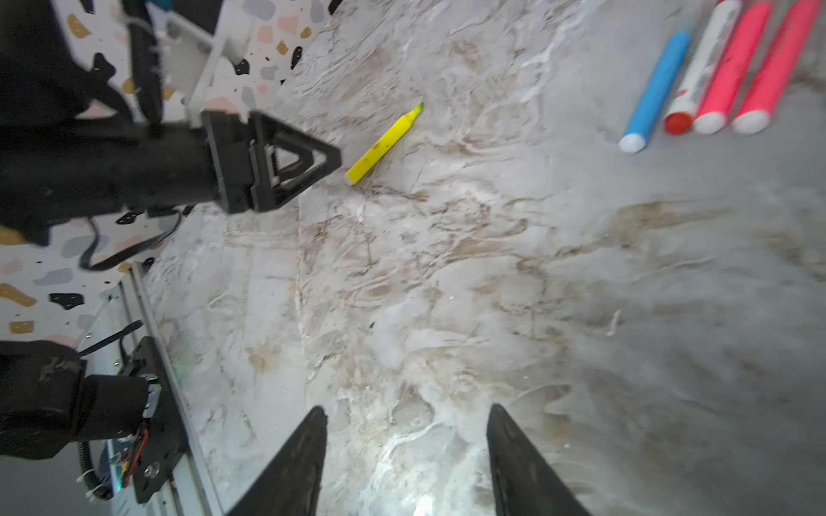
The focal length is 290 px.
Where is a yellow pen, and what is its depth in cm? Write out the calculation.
Position in the image: (391, 136)
Endpoints: (349, 180), (423, 103)
Size in pixels = sqrt((423 - 349)^2 + (180 - 103)^2) = 107 px
True size: about 11.9 cm
Depth = focal length * true size / size in pixels = 290 * 11.9 / 107 = 32.3 cm
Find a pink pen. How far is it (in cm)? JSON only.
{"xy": [721, 95], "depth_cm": 19.4}
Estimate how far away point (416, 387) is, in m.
0.23
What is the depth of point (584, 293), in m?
0.20
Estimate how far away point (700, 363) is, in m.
0.16
